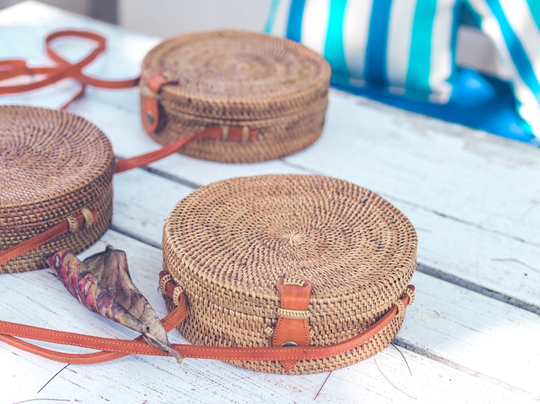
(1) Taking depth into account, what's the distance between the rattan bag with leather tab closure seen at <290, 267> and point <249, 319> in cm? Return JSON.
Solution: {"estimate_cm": 5.4}
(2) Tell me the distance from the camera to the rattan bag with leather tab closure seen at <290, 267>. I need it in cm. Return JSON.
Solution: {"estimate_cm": 89.3}
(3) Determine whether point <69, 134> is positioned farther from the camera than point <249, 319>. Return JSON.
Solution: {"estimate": true}
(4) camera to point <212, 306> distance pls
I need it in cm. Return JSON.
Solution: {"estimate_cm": 88.7}
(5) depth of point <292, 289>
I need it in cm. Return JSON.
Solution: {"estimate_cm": 85.9}
